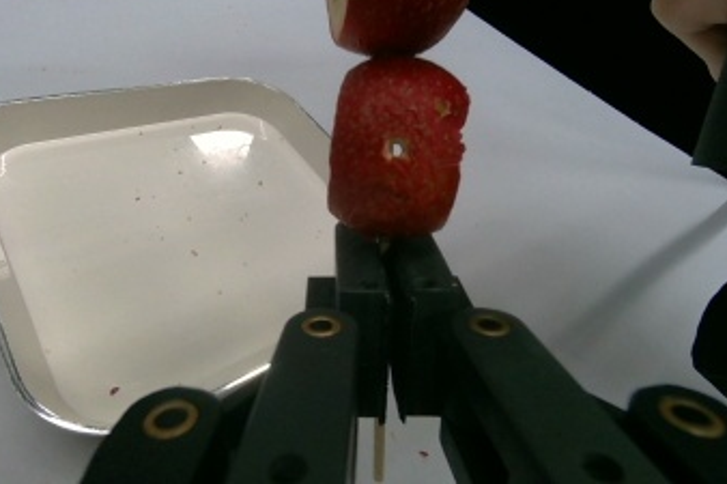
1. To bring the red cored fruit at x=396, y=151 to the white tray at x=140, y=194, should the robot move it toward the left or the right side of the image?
left
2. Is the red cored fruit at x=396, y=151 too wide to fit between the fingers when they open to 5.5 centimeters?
no
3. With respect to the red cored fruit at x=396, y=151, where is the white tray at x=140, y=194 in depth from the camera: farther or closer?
farther
